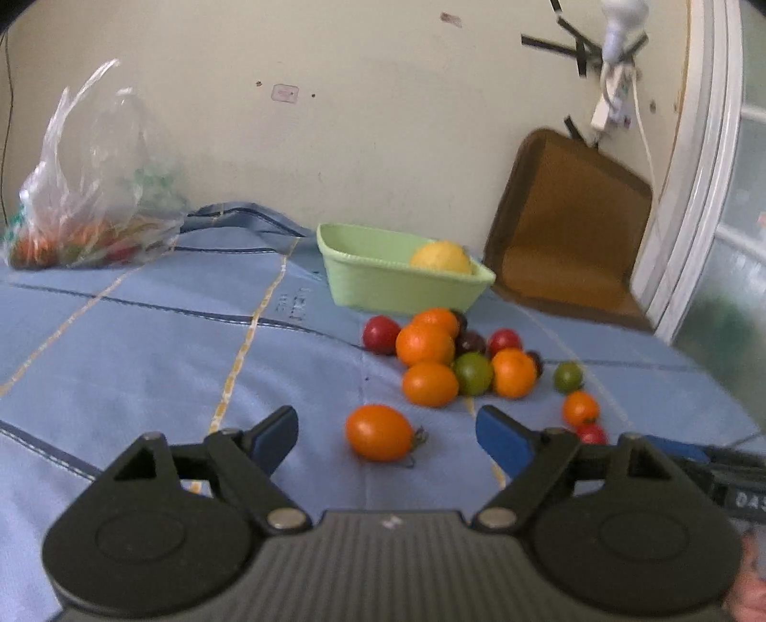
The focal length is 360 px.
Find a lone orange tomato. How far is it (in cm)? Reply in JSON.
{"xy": [381, 432], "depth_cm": 16.5}
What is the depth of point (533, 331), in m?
0.376
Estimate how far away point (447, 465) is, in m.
0.179
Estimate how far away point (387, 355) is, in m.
0.262
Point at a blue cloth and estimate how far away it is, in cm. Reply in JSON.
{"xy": [144, 345], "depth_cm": 20.1}
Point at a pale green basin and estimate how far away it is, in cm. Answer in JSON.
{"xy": [383, 287], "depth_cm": 30.7}
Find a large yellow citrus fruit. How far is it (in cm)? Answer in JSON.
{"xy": [441, 257], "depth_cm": 34.6}
